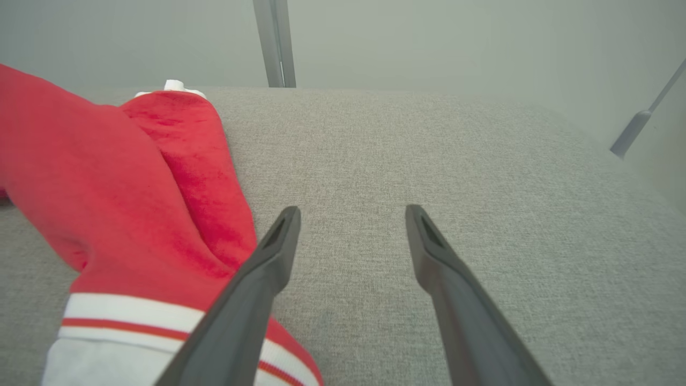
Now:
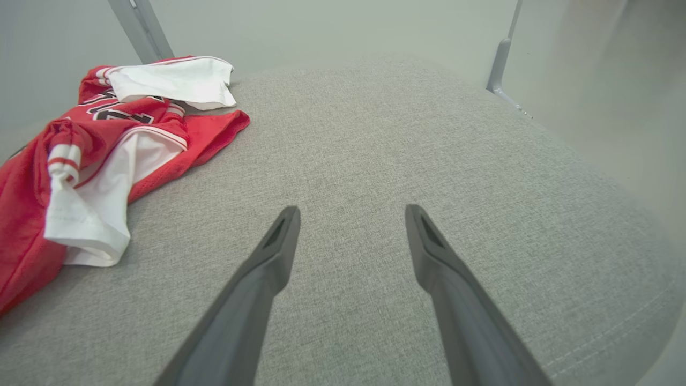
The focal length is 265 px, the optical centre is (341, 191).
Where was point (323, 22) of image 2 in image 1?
[447, 50]
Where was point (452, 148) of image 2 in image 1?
[628, 270]
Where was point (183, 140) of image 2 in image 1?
moved
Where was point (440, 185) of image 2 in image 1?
[615, 326]
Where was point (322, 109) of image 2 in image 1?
[455, 162]
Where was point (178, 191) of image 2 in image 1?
hidden
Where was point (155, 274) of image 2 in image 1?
hidden
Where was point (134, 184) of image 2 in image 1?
moved
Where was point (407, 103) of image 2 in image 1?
[562, 182]
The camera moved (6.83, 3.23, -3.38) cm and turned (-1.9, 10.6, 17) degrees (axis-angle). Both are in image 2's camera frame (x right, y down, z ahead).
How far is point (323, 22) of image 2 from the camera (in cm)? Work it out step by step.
In image 1: (447, 50)
Lens distortion: small
Corrected for the turn = (447, 50) rotated by (1.9, -10.6, -17) degrees = (351, 27)
Disparity in x = 351 − 323 = 28 px
Pixels from centre = 351 − 341 = 10 px
Depth = (focal length × move right − pixels from centre × move ahead) ÷ disparity = (265 × 6.83 − 10 × (-3.38)) ÷ 28 = (1809.95 − (-33.8)) ÷ 28 = 1843.75 ÷ 28 = 65.8 cm
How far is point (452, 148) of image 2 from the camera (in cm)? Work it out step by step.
In image 1: (628, 270)
Lens distortion: too large to triangulate
Depth by eye ≈ 24.1 cm
